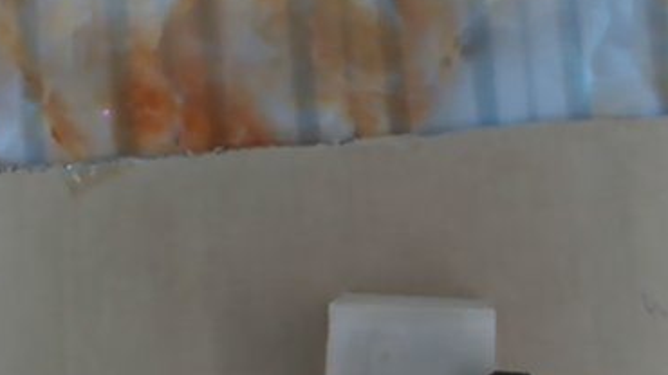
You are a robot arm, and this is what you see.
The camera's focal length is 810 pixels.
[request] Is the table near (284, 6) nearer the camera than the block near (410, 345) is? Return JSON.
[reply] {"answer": false}
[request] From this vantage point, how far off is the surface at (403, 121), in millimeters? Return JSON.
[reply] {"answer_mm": 360}
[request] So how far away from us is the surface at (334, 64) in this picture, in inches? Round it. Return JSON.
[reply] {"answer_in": 14}
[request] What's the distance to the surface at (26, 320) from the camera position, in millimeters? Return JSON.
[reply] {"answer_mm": 364}
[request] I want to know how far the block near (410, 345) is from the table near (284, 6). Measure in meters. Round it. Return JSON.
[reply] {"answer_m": 0.17}
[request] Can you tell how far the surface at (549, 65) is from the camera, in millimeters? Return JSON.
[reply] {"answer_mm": 355}
